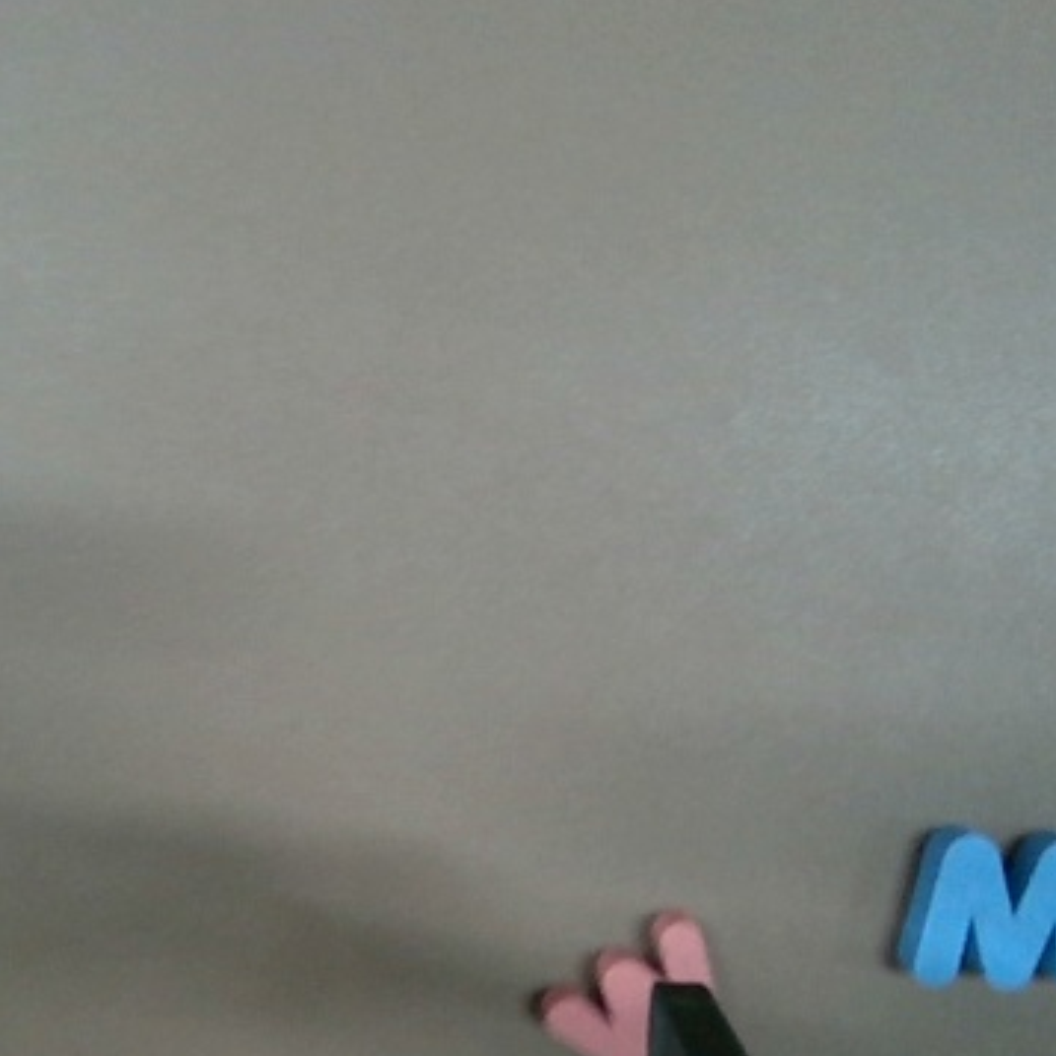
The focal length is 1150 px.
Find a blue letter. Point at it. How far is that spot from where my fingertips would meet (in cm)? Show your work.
Where the fingertips would meet: pixel (313, 1037), depth ≈ 16.4 cm
Blue letter: pixel (1016, 918), depth ≈ 22.7 cm
Forward = object depth − fingertip depth = 22.7 − 16.4 = 6.3 cm
Right of the fingertips ≈ 13.6 cm
Down from the fingertips ≈ 0.1 cm
Distance = √(forward² + right² + down²) = √(6.3² + 13.6² + 0.1²) = 15.0 cm
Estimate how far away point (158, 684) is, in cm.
23.3
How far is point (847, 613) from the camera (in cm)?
23.1
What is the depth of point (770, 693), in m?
0.23
